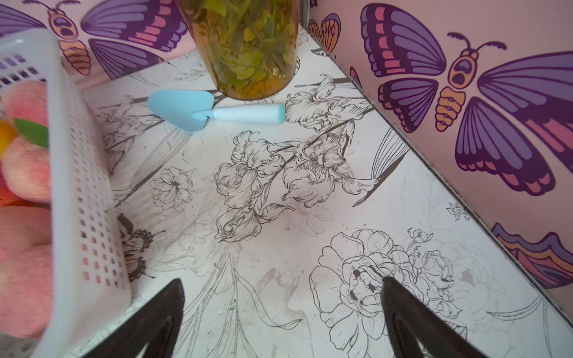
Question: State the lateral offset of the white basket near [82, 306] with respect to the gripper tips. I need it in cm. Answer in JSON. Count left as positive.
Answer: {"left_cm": 11.7}

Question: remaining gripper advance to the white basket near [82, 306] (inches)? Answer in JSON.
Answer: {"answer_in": 0.4}

